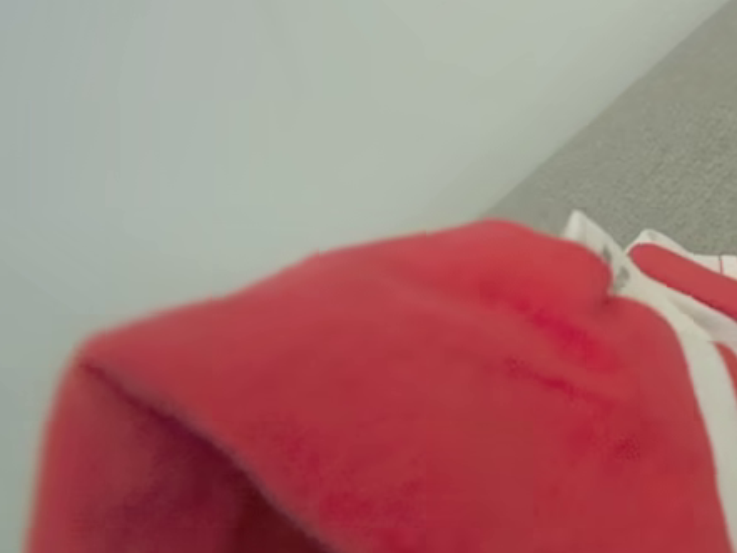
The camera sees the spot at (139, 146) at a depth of 0.414 m.
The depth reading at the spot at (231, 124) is 0.422 m.
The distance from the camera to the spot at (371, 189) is 0.455 m.
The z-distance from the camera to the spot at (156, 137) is 0.415 m.
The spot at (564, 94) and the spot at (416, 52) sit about 0.087 m from each other.
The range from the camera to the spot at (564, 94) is 0.463 m.
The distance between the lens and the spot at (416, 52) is 0.434 m.
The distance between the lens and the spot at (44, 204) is 0.412 m.
